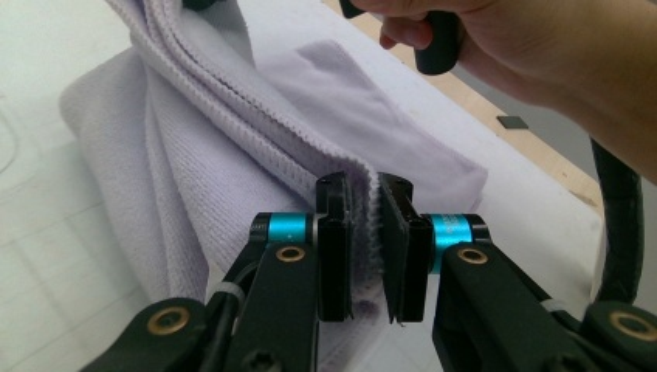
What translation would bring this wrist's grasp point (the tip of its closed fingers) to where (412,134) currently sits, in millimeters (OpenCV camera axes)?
(56, -46, 148)

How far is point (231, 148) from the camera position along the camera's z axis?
0.377ft

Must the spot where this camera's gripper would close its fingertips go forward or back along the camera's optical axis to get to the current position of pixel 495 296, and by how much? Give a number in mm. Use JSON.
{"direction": "back", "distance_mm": 53}

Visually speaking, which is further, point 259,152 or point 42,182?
point 42,182

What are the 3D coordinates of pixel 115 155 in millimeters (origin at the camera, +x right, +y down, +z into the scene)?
(-93, -13, 146)

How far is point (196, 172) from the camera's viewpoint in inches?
4.15

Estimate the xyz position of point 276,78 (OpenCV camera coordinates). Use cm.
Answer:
(-3.7, -7.9, 24.8)

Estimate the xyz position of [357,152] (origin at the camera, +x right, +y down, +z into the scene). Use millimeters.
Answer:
(20, -22, 231)

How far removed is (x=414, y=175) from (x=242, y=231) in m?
0.164

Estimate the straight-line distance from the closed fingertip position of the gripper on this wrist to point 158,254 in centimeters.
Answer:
7.8

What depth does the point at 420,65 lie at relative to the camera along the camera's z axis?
0.201 meters

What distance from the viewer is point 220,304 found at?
0.203ft

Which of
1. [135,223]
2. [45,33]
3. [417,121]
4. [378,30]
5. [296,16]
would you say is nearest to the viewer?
[135,223]

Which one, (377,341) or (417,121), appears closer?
(377,341)

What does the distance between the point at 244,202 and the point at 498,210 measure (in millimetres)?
232

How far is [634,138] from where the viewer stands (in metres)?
0.171

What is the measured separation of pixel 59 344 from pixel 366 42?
375 mm

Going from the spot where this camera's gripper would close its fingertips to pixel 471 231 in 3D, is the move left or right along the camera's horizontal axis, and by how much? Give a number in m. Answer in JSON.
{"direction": "right", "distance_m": 0.025}

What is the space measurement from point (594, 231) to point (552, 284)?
10.4cm

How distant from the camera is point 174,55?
105 millimetres

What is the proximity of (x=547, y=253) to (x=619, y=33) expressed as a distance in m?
0.171

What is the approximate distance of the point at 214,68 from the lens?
0.107m

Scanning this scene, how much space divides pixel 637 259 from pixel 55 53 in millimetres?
410

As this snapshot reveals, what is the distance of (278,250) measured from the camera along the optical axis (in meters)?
0.071

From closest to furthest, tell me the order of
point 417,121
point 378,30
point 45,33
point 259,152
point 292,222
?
point 292,222
point 259,152
point 45,33
point 417,121
point 378,30

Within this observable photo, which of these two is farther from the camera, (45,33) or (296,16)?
(296,16)

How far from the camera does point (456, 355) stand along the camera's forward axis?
72 millimetres
